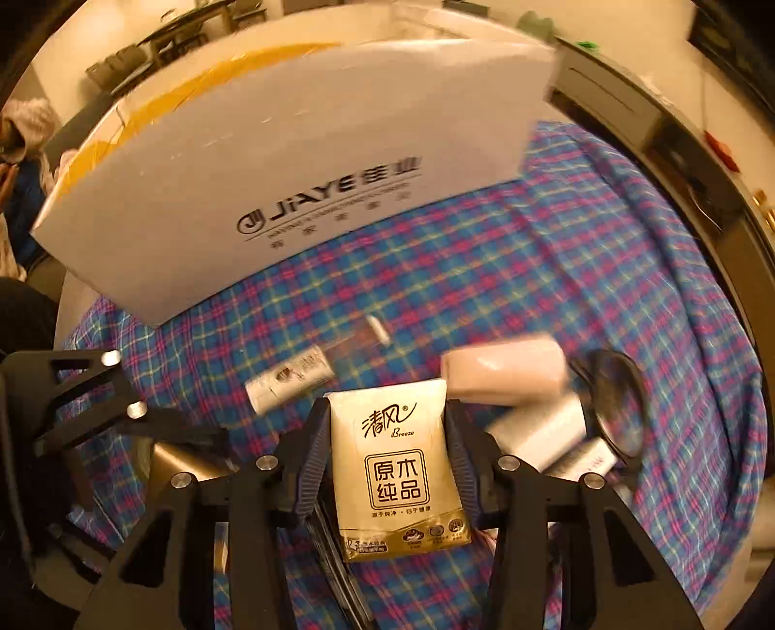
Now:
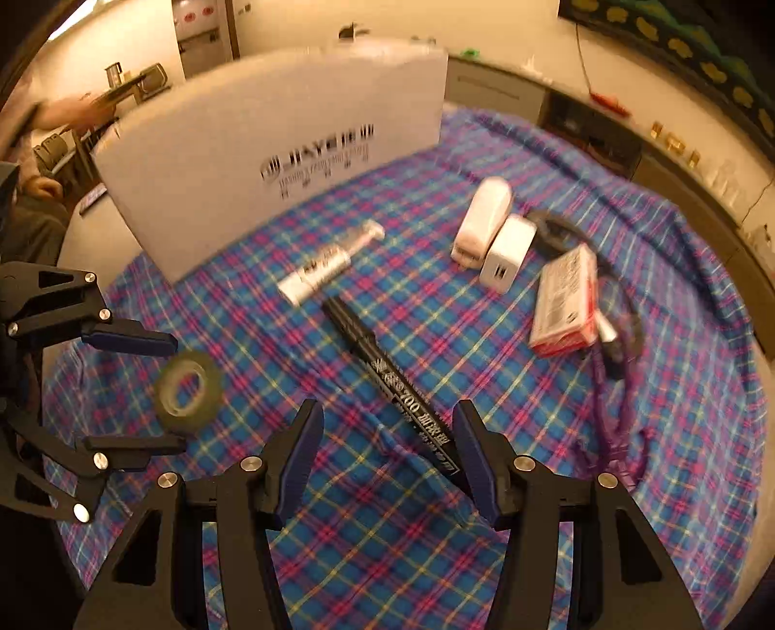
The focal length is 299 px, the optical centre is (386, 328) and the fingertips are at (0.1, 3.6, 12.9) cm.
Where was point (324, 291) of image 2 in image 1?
[297, 405]
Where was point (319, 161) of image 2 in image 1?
[327, 207]
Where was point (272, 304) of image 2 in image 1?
[243, 397]
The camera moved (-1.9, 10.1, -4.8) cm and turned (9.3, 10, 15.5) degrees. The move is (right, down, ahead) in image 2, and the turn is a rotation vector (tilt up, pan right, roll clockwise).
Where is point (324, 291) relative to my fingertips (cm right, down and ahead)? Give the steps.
Match in image 1: (297, 405)
Lens distortion: small
Corrected for the turn = (297, 405) rotated by (-9.3, -10, -15.5) degrees = (264, 498)
Parallax in y = 498 - 291 = 207 px
Pixels from centre = 498 - 328 = 170 px
Depth = (focal length * move down - pixels from centre * move ahead) / parallax = (299 * 10.1 - 170 * (-4.8)) / 207 = (3019.9 - (-816)) / 207 = 3835.9 / 207 = 18.5 cm
Right of the camera = (x - centre x) * depth / focal length = (324 - 386) * 18.5 / 299 = -3.8 cm
Down from the camera = (y - centre y) * depth / focal length = (291 - 328) * 18.5 / 299 = -2.3 cm
From the fingertips = (right, down, depth) - fingertips = (-3.8, -2.3, 18.5) - (0.1, 3.6, 12.9) = (-3.9, -5.9, 5.6) cm
Between the fingers? no
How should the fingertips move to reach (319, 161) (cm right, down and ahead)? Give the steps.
Match in image 1: (327, 207)
Lens distortion: too large to triangulate
Depth by eye ~ 20.7 cm
Right of the camera ~ -5.3 cm
Down from the camera ~ -13.3 cm
From the fingertips = (right, down, depth) - fingertips = (-5.3, -13.3, 20.7) - (0.1, 3.6, 12.9) = (-5.4, -16.9, 7.8) cm
Between the fingers? no
